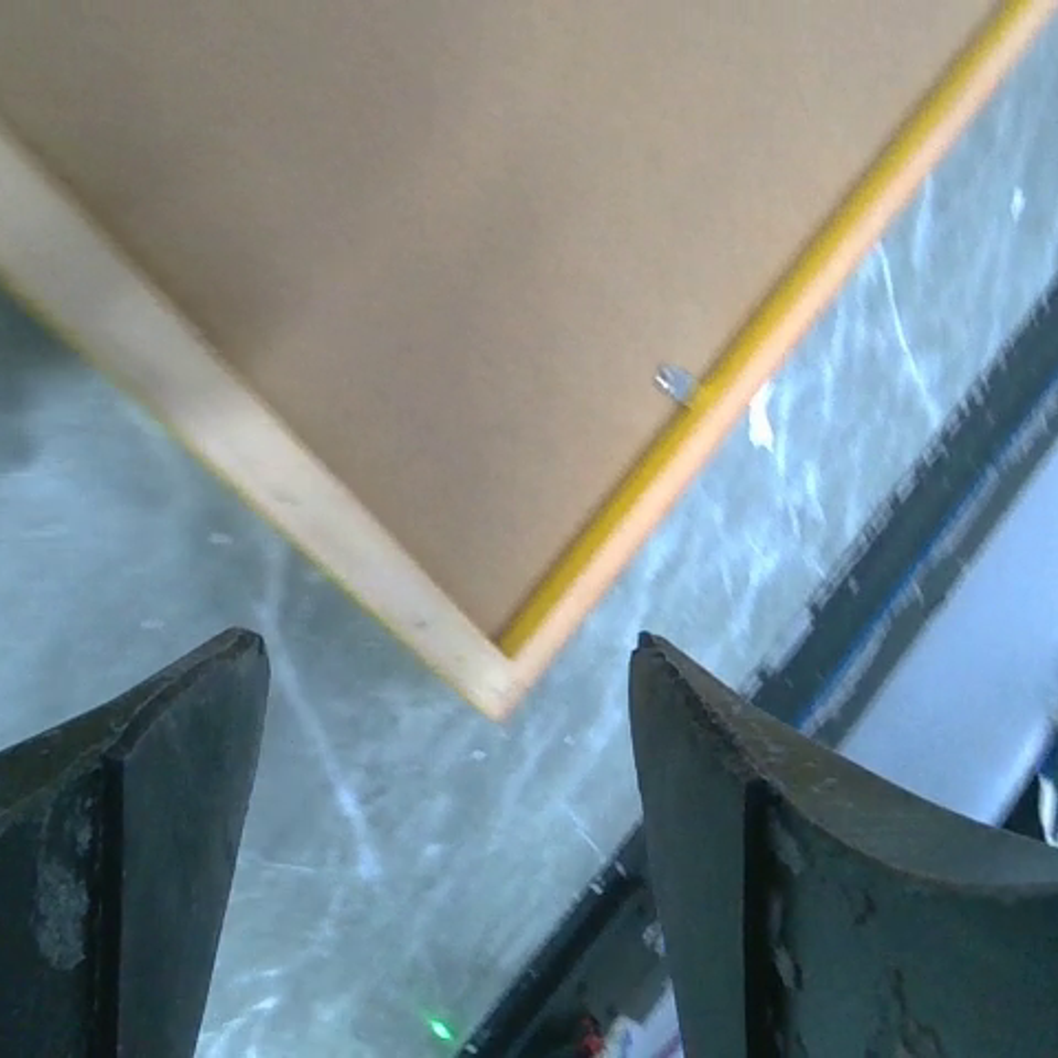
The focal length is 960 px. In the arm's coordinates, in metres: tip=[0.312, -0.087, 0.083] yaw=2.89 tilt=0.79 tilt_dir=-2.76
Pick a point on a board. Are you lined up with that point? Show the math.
Board: pixel (378, 219)
Going straight down, the gripper lands at: (272, 524)
Offset right in the image ≈ 0.035 m
Offset up in the image ≈ 0.054 m
Image right, in the arm's axes = (cos(yaw), sin(yaw)) = (cos(2.89), sin(2.89)) = (-0.969, 0.249)
Image up, in the arm's axes = (-sin(yaw), cos(yaw)) = (-0.249, -0.969)
Move = offset right × image right + offset up × image up = 0.035 × (-0.969, 0.249) + 0.054 × (-0.249, -0.969) = (-0.047, -0.044) m
New position = tip + move = (0.312, -0.087) + (-0.047, -0.044) = (0.265, -0.131) m
Length of the move = √((-0.047)² + (-0.044)²) = 0.064 m
Lined up (within 0.02 m)? 0.064 ≥ 0.02, so no
